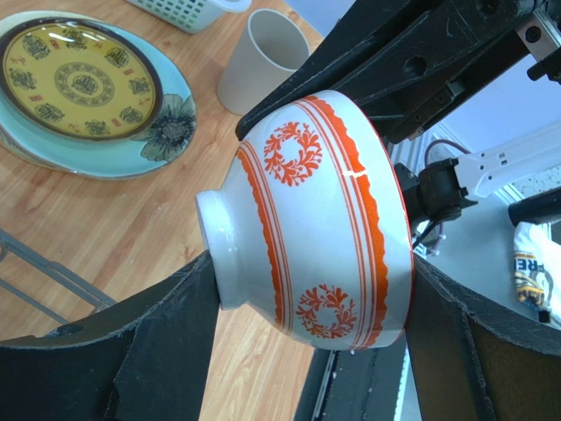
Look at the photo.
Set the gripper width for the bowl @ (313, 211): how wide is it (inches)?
2.6 inches
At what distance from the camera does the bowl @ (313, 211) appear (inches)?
4.7 inches
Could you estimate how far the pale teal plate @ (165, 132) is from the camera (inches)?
17.4 inches
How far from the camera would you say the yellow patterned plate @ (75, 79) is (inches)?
15.8 inches
